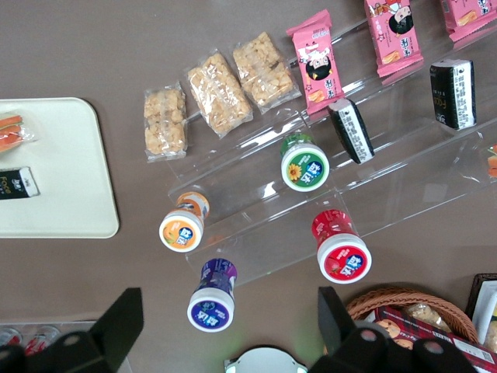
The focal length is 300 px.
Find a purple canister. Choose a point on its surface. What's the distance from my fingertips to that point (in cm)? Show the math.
Where the fingertips would meet: at (233, 289), depth ≈ 15.5 cm
Purple canister: at (212, 298), depth ≈ 34.6 cm
Forward = object depth - fingertip depth = 34.6 - 15.5 = 19.1 cm
Right of the fingertips ≈ -3.6 cm
Down from the fingertips ≈ 7.6 cm
Total distance = √(forward² + right² + down²) = √(19.1² + (-3.6)² + 7.6²) = 20.9 cm
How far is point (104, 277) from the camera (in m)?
0.63
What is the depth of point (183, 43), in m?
0.46
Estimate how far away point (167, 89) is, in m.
0.47
